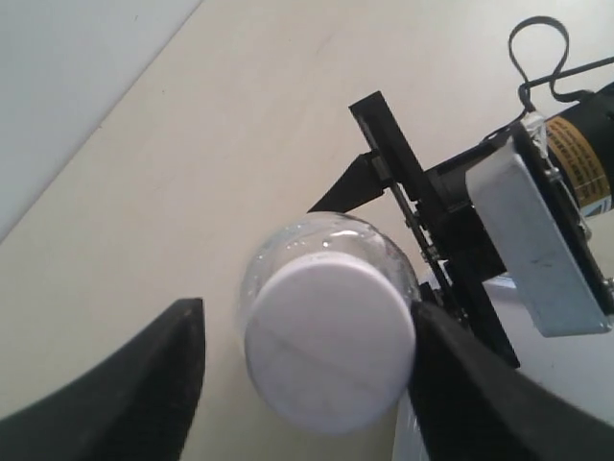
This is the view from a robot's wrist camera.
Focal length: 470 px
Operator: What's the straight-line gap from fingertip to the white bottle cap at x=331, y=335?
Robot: 0.024 m
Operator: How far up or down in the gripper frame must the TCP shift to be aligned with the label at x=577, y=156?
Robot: 0.018 m up
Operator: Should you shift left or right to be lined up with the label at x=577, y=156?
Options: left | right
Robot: right
